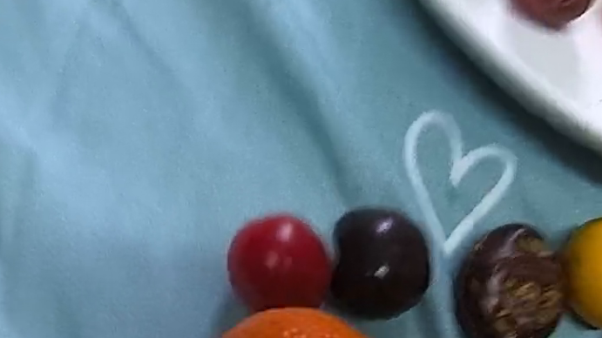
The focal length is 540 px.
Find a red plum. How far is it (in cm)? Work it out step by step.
Pixel: (280, 261)
Opposite edges: (226, 266), (330, 258)
Size in pixels = sqrt((330 - 226)^2 + (266 - 258)^2) = 104 px
Real size ≈ 2.9 cm
Distance = focal length * real size / size in pixels = 540 * 2.9 / 104 = 15.1 cm
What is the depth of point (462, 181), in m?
0.183
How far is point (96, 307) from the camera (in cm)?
15.9
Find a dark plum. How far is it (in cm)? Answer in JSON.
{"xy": [380, 261], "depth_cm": 15.4}
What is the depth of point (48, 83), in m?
0.181
